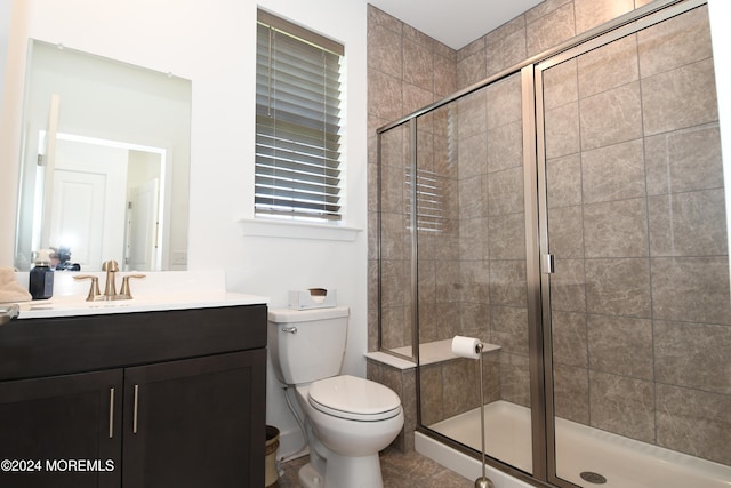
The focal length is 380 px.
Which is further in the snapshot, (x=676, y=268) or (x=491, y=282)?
(x=491, y=282)

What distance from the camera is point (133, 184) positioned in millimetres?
1692

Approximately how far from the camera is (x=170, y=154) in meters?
1.78

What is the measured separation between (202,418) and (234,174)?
115cm

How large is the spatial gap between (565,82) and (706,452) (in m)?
1.65

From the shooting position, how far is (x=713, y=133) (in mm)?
1419

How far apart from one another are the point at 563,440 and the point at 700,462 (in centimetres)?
56

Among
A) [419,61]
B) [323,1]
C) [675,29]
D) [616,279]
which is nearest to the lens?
[675,29]

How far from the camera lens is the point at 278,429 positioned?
1890mm

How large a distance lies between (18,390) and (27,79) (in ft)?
3.92

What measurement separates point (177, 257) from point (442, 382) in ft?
4.92

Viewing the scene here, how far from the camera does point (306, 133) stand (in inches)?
88.7

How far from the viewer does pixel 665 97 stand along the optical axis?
5.26 feet

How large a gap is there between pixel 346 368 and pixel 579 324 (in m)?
1.26

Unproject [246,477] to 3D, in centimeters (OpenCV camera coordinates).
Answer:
(-43, 83, 137)

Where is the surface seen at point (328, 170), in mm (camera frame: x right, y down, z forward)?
(-227, -447, 2336)

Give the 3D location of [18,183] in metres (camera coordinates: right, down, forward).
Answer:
(-1.32, -0.23, 1.46)

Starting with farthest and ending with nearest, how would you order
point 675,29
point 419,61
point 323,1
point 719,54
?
point 419,61 > point 323,1 > point 675,29 > point 719,54

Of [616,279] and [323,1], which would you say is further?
[323,1]

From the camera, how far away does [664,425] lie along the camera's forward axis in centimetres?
168

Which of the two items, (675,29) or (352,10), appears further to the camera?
(352,10)

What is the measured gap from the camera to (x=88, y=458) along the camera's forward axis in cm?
112

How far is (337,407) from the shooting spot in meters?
1.50
